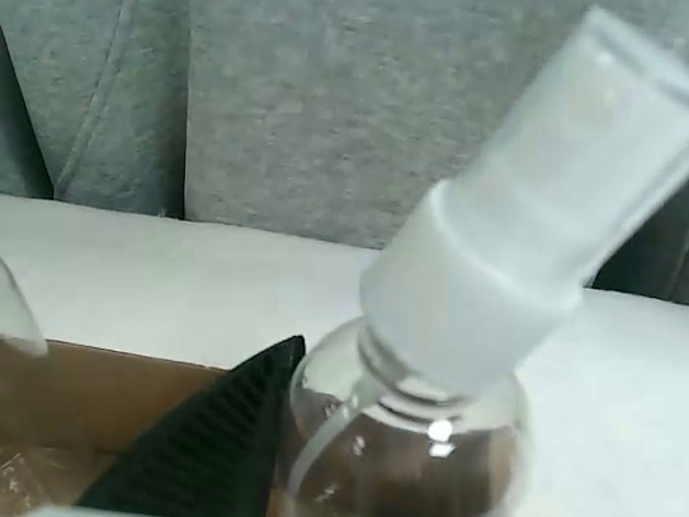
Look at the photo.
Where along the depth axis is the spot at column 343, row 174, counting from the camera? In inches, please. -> Around 9.3 in
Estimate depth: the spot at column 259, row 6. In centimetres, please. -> Around 20.3 cm
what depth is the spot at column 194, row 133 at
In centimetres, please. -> Around 25.2 cm
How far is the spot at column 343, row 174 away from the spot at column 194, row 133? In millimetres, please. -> Around 70 mm
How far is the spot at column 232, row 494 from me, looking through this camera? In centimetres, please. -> Around 8.7 cm
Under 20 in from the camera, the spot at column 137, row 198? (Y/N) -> Y
